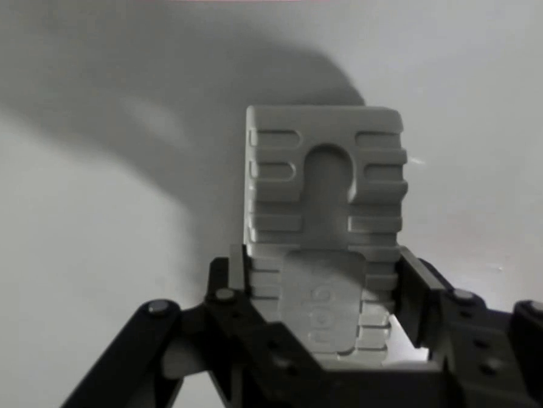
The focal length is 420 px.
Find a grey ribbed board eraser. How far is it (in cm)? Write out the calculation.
Pixel: (325, 153)
Endpoints: (244, 233), (396, 237)
Span in the image = √((396 − 244)² + (237 − 233)²) = 152 px
True span ≈ 5.4 cm
Distance = focal length × true span / span in the image = 420 × 5.4 / 152 = 14.9 cm
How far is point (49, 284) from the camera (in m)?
0.208
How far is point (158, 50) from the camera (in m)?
0.167
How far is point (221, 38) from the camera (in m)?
0.165
